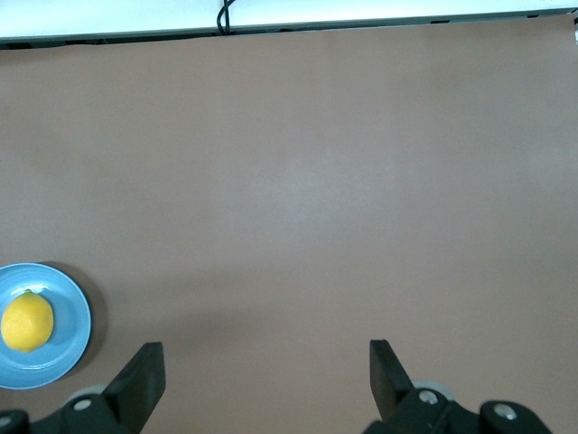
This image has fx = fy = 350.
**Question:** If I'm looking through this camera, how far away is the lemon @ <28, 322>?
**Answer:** around 0.515 m

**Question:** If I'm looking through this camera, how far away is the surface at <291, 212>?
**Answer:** around 0.618 m

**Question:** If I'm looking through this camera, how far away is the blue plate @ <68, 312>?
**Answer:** around 0.573 m

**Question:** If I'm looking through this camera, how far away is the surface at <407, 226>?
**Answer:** around 0.633 m

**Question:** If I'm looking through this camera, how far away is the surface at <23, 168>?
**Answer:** around 0.586 m

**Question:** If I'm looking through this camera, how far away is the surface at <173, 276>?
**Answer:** around 0.600 m

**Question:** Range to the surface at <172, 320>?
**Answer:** around 0.598 m

